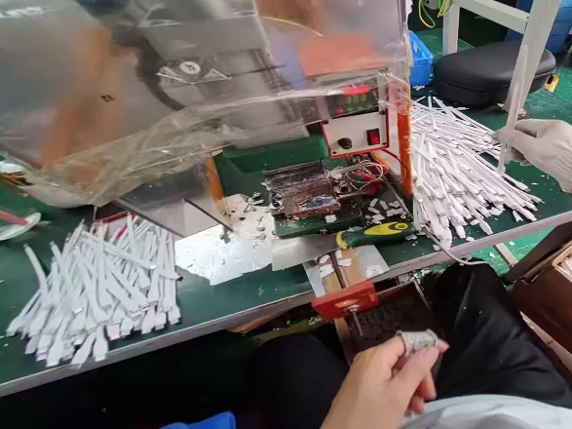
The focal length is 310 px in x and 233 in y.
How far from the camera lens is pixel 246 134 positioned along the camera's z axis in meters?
0.269

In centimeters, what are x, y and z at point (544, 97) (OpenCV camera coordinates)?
(58.2, -35.2, 52.9)

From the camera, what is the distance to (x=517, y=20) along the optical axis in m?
0.379

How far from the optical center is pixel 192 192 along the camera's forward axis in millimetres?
615

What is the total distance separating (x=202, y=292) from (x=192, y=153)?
305 millimetres

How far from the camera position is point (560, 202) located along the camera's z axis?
0.385 metres

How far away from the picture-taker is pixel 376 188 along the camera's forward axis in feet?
1.694

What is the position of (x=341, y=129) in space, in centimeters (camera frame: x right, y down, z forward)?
(5.4, -11.7, 31.6)

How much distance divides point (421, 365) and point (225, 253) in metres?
0.333

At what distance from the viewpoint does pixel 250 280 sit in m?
0.489

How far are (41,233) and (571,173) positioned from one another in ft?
2.602

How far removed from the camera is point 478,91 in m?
0.528

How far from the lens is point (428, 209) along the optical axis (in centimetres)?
42.9

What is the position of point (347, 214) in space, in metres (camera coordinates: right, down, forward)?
(0.087, 0.001, 0.463)

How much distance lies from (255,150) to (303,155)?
1.82 inches

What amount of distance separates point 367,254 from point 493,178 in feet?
0.875

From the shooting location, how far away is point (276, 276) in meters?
0.477
